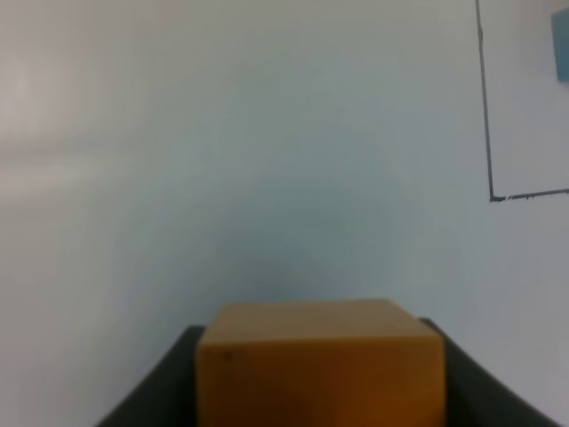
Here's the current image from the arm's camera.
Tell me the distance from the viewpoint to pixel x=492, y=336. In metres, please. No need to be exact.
0.11
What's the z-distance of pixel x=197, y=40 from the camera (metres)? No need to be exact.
0.25
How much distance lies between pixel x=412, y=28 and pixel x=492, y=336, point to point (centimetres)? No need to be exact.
21
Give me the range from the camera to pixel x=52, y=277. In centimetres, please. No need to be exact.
24
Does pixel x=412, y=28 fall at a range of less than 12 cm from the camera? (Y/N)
N
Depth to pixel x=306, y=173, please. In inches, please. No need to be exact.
11
